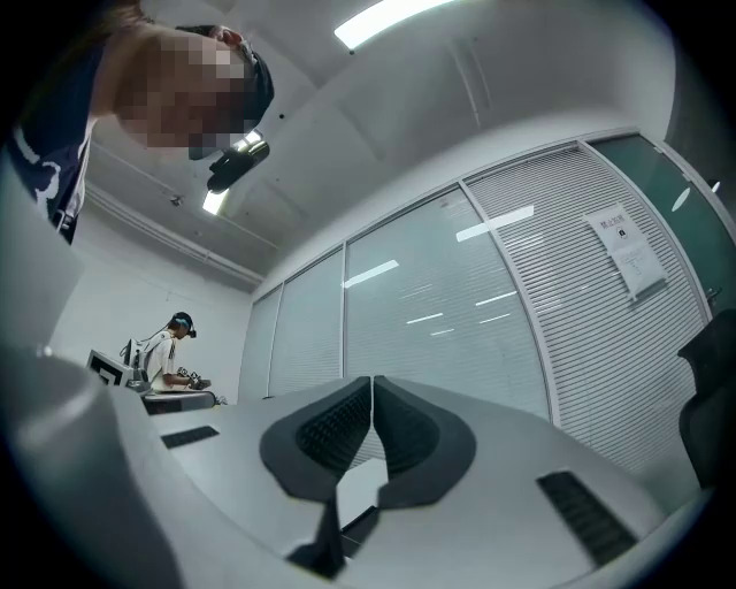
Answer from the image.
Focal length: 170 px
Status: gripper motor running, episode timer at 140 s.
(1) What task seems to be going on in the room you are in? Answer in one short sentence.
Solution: People wearing head-mounted gear seem to be working with hand-held grippers, perhaps to record demonstrations.
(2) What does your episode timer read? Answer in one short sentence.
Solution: My episode timer reads 140 s.
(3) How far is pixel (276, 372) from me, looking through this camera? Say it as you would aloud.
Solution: one hundred fifty-seven centimetres
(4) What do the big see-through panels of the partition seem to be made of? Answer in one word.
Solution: Glass
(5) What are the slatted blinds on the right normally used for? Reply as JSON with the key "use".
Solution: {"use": "blocking light and giving privacy"}
